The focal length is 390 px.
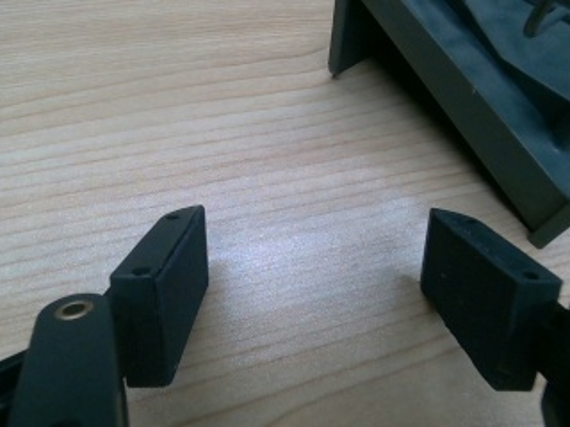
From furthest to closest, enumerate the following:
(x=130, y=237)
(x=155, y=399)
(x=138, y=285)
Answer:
(x=130, y=237), (x=155, y=399), (x=138, y=285)

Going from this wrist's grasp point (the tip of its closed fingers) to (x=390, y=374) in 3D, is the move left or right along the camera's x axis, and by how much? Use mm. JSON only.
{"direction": "right", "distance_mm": 19}

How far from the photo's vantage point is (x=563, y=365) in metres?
0.061

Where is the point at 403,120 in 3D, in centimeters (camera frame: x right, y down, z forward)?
(4.3, -3.4, 14.2)

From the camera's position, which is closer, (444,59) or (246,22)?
(444,59)

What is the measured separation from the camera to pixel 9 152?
0.426ft

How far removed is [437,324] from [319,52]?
4.49 inches

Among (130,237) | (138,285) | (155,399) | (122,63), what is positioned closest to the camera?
(138,285)

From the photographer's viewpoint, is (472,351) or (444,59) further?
(444,59)

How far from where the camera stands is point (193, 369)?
9.8cm

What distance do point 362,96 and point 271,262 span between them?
76 mm

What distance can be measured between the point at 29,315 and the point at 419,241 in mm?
113

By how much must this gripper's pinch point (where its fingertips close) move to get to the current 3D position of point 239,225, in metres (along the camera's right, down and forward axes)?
(-0.022, -0.004, 0.005)

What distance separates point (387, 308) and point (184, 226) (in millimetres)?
60

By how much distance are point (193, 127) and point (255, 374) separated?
0.282 feet

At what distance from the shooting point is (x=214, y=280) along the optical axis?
0.361ft

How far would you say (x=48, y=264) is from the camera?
110 millimetres

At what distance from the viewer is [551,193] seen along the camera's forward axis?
4.23 inches

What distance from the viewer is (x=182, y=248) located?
0.075 meters

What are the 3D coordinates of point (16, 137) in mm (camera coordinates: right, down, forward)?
(-94, -26, 133)

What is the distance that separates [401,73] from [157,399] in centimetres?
14.1

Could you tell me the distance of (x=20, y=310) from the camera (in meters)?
0.104

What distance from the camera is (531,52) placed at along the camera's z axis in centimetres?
11.0

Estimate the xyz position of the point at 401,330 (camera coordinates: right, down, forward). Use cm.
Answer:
(3.1, 3.1, 10.4)

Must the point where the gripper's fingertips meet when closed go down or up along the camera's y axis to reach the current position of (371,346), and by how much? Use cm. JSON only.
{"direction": "down", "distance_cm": 2.7}

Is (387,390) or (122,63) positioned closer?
(387,390)

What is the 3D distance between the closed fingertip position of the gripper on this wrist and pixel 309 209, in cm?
1.2
